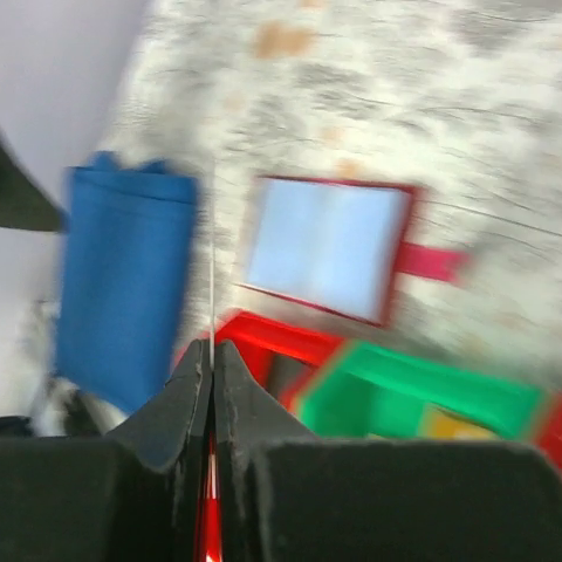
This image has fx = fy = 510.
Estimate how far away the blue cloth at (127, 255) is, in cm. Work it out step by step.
Actual span ~ 26.6 cm
Endpoints: (116, 407), (134, 170)
Span in pixels = sqrt((134 - 116)**2 + (407 - 170)**2) = 238 px
Depth = focal length * actual span / span in pixels = 510 * 26.6 / 238 = 57.0 cm
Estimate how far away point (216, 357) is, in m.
0.123
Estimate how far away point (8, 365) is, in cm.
85.8
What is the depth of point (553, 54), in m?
0.298
